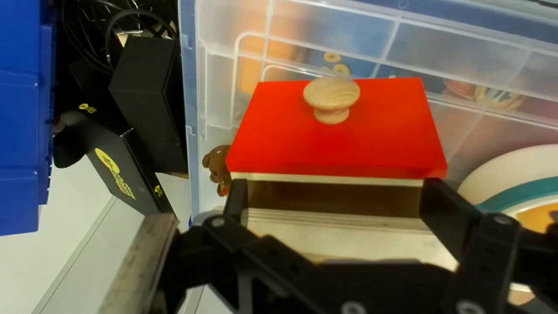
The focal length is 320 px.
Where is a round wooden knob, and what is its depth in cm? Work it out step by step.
Position in the image: (332, 92)
Edge pixels: (314, 109), (356, 84)
Size in the image = √((356 - 314)² + (109 - 84)²) = 49 px
Actual size ≈ 2.7 cm
Depth = focal length × actual size / size in the image = 320 × 2.7 / 49 = 17.6 cm
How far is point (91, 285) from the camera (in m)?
1.036
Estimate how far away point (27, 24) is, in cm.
30.4
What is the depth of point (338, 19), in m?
0.213
